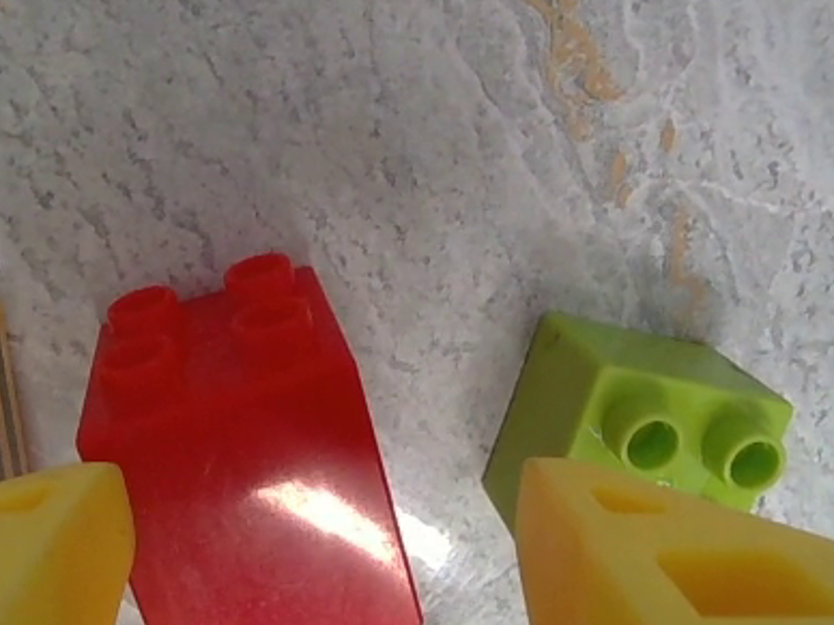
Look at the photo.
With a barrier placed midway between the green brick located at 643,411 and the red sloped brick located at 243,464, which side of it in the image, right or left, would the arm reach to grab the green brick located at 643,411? Right.
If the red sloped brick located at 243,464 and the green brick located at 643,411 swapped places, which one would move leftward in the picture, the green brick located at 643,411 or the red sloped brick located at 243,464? The green brick.
